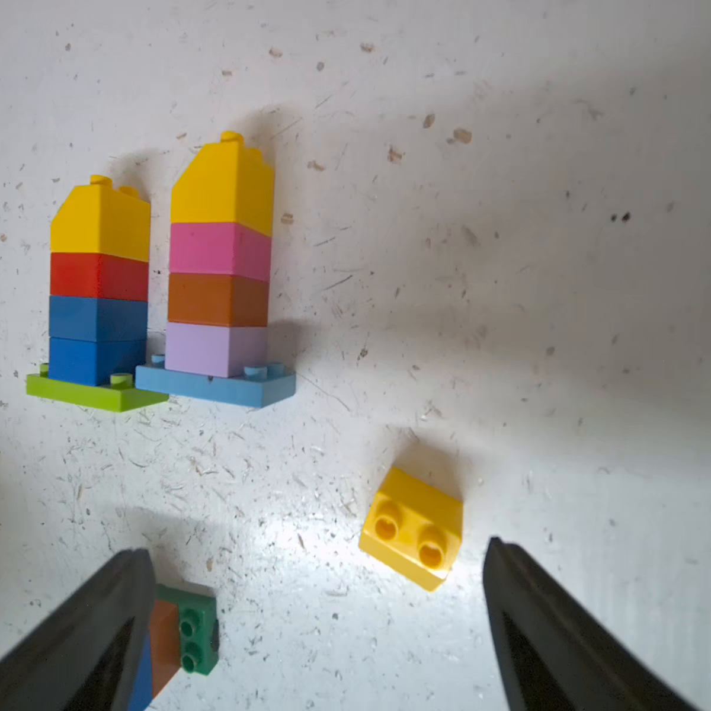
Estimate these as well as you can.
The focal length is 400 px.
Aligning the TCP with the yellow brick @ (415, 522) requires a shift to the right.
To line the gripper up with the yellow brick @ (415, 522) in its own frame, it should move 0.036 m right and 0.028 m down.
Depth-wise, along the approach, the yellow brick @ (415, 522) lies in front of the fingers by 0.039 m.
